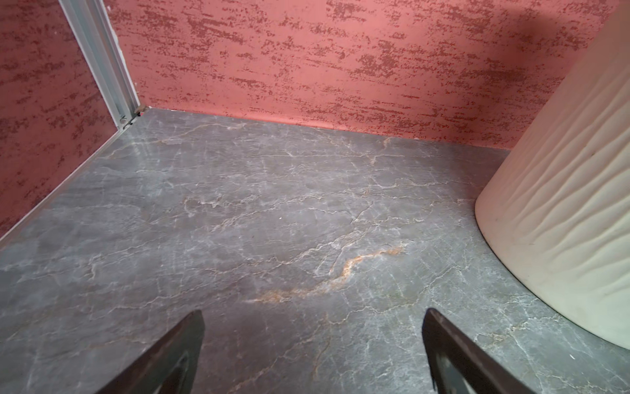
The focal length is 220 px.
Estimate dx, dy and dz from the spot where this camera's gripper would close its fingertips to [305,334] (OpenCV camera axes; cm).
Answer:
(-0.5, 5.3, 8.4)

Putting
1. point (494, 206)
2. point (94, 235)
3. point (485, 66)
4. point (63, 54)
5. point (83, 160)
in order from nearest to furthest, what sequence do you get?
point (94, 235), point (494, 206), point (63, 54), point (83, 160), point (485, 66)

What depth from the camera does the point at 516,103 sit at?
0.436m

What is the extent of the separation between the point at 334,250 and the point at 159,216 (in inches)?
7.42

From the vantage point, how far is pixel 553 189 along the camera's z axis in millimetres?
209

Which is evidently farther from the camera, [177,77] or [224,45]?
[177,77]

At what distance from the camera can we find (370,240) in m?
0.254

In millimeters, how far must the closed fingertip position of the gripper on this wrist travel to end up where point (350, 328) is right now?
112

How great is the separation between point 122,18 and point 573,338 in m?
0.655

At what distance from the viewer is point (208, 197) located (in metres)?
0.262

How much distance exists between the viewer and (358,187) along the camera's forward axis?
315mm

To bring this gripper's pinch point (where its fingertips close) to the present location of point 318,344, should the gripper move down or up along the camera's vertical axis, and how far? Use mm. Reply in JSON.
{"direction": "down", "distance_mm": 59}

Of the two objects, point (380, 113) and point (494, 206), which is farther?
point (380, 113)

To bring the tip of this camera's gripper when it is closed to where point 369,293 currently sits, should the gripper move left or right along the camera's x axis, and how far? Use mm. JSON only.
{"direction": "right", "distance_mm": 55}

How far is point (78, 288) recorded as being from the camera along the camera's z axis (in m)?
0.177

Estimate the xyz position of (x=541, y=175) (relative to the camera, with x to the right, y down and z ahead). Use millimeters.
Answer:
(228, -19, 220)

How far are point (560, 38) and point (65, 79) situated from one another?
2.475 ft

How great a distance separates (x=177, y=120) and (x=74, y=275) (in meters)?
0.254

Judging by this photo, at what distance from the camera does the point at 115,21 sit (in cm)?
32.9

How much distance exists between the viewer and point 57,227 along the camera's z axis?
210 mm

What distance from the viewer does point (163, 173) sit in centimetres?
28.0

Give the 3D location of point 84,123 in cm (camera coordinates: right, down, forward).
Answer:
(-34.4, -10.1, 33.3)

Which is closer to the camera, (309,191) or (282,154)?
(309,191)

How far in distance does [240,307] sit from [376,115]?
0.398m

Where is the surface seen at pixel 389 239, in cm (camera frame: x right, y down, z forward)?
(9.0, 4.8, 25.9)

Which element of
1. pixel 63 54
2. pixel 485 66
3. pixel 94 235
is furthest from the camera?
pixel 485 66

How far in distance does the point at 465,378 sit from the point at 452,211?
28.4 cm
